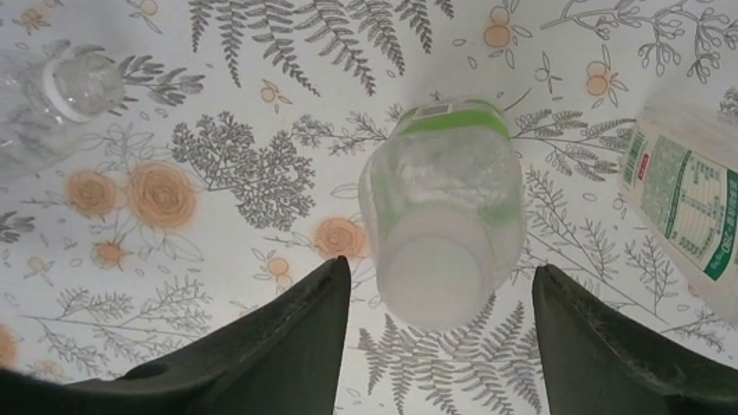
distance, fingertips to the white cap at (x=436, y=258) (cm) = 1.3
